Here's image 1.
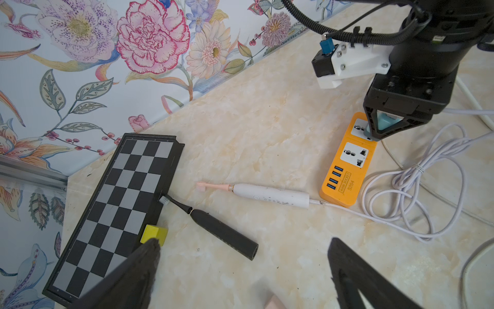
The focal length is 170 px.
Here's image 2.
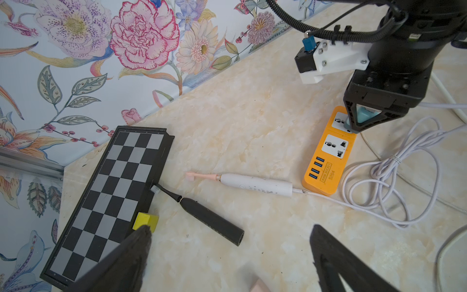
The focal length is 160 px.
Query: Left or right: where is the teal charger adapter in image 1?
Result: right
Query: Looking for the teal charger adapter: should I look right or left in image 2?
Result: right
